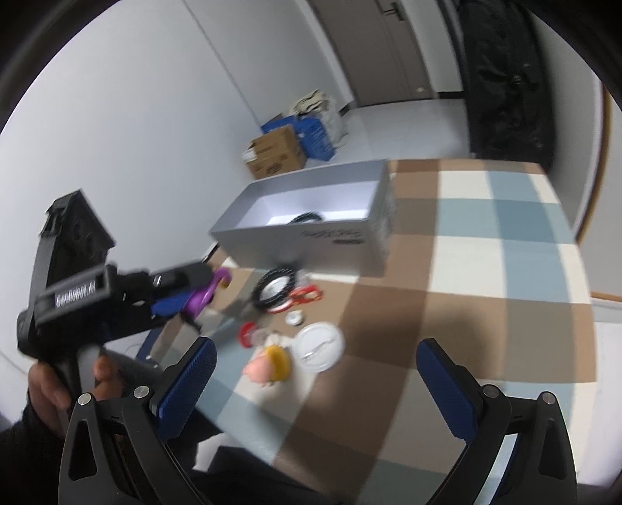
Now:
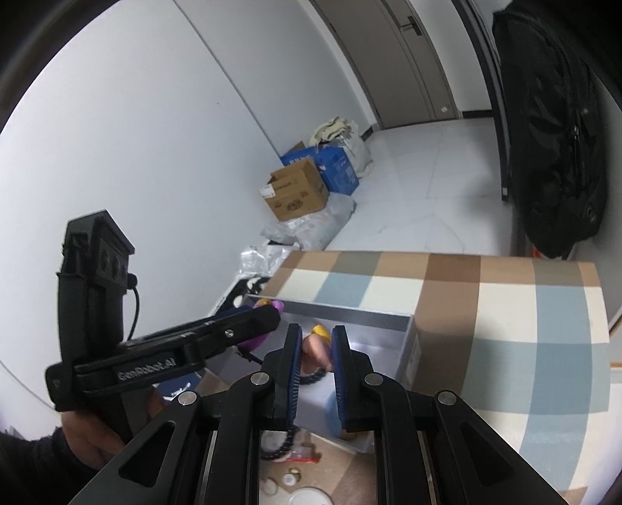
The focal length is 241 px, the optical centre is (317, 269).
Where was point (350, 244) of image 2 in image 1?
hidden
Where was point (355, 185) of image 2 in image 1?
[331, 154]
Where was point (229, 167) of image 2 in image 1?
[213, 133]
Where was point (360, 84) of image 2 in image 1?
[339, 64]
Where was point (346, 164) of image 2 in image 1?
[322, 134]
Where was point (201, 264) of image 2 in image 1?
[184, 223]
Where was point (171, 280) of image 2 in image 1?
[155, 238]
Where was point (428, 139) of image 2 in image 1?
[402, 115]
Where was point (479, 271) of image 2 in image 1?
[438, 166]
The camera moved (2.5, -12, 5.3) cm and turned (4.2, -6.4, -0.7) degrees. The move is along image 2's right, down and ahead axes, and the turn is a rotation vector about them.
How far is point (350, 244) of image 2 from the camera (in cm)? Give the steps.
In image 1: hidden, so can't triangulate
Estimated depth ≈ 104.9 cm
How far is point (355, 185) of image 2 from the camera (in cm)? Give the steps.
In image 1: (331, 154)
Lens distortion: too large to triangulate
Estimated depth ≈ 137.4 cm
